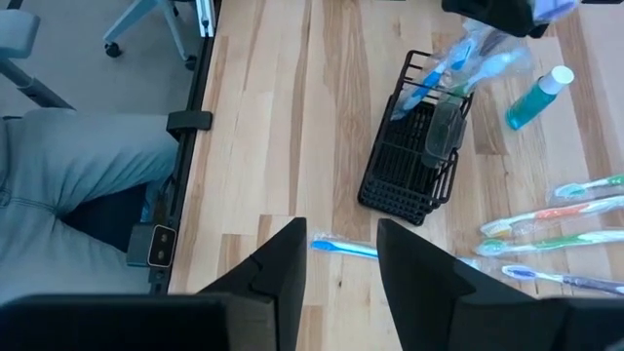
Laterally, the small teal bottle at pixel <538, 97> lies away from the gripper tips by 242 millimetres right.
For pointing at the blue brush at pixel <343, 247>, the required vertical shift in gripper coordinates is down.
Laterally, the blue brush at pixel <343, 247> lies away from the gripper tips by 26 millimetres right.
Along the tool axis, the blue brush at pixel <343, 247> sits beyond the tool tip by 220 millimetres.
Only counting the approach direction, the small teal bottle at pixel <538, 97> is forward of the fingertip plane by 264 millimetres.
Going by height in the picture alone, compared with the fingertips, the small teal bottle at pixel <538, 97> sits higher.
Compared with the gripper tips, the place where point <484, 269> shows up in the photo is lower.
